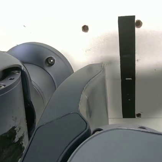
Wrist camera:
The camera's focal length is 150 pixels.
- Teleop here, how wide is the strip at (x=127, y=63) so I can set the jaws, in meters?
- 0.020 m.
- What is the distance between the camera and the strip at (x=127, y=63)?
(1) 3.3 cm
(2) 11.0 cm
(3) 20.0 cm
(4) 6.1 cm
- (3)
